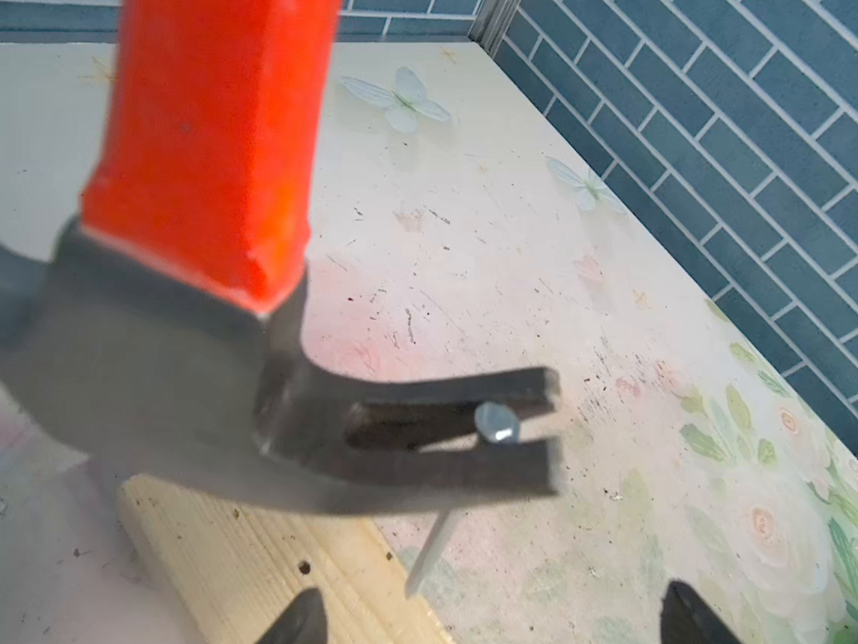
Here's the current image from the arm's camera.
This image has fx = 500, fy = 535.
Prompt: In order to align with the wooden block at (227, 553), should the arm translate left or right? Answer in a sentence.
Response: From the hand's current position, the wooden block at (227, 553) is to the left.

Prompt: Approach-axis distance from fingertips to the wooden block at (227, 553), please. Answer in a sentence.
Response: The gripper's remaining advance to be level with the wooden block at (227, 553) is 81 mm.

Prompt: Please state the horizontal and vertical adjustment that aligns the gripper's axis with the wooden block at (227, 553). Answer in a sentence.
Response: The sideways and vertical offset from the gripper's axis to the wooden block at (227, 553) is 110 mm to the left and 91 mm down.

